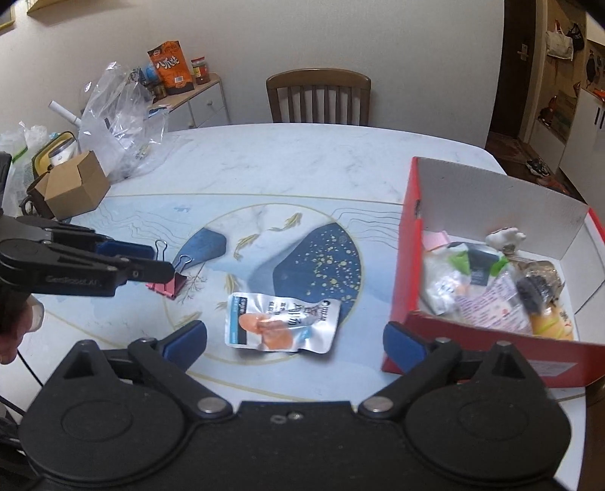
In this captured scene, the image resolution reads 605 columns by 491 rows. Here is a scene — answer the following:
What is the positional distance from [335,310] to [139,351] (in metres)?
0.219

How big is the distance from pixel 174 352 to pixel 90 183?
57.3 cm

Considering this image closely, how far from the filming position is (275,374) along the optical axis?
0.814 feet

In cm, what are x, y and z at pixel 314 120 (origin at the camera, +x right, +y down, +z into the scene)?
(8.5, -63.9, 119.7)

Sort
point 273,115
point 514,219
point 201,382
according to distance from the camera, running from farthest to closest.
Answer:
1. point 273,115
2. point 514,219
3. point 201,382

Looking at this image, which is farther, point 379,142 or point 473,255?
point 379,142

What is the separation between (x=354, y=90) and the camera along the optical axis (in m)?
1.036

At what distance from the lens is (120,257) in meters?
0.175

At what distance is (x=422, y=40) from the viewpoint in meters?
0.803

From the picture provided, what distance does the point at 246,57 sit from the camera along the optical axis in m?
1.023

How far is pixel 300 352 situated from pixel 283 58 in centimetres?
121.7

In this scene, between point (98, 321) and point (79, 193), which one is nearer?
point (98, 321)

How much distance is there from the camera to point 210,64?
1.059 metres

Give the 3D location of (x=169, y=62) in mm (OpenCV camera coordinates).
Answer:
(-541, -832, 894)

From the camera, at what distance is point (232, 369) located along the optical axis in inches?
9.96

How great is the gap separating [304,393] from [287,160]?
1.355ft

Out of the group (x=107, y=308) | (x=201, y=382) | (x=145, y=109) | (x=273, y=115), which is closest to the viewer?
(x=201, y=382)

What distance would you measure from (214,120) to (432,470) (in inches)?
53.59

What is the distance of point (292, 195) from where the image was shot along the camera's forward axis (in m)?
0.431

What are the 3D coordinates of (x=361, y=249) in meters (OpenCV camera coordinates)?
(0.081, -0.011, 0.343)

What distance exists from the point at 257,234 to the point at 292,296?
0.375ft

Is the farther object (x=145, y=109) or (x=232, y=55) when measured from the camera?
(x=232, y=55)

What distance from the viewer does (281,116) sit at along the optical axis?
117.9 cm
